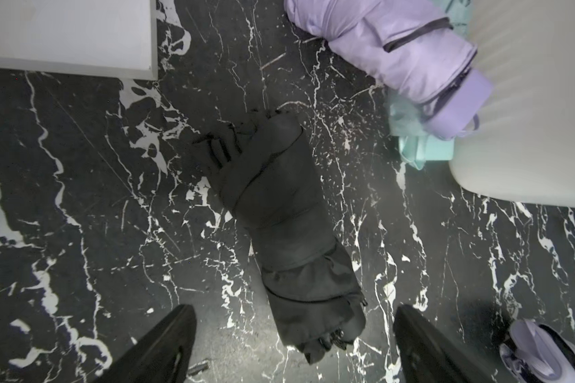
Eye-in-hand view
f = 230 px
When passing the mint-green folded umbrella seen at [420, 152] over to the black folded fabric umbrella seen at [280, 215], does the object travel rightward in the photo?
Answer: No.
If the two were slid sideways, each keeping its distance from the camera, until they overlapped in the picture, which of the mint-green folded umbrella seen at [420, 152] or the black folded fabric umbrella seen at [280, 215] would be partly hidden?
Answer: The mint-green folded umbrella.
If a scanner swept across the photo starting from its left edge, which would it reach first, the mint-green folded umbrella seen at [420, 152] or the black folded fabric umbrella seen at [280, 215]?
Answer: The black folded fabric umbrella.
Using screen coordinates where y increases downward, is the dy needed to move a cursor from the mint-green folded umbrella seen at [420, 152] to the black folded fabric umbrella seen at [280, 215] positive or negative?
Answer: Positive.
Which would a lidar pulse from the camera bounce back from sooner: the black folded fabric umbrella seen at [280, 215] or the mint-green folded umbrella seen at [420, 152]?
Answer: The black folded fabric umbrella.
